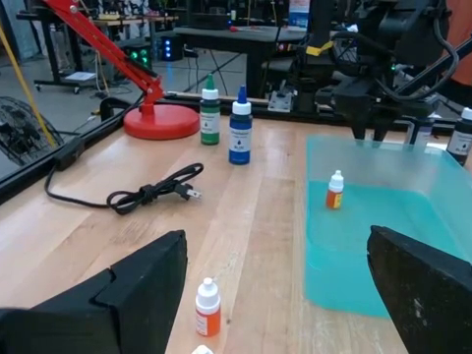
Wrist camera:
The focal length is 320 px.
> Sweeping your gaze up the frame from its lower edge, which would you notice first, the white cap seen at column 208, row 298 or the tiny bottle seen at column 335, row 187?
the white cap
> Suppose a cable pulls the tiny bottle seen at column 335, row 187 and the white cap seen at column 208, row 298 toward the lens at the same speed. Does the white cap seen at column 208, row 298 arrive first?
yes
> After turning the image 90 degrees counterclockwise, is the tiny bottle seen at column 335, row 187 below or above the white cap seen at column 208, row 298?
above
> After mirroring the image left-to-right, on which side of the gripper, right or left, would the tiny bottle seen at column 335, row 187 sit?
left
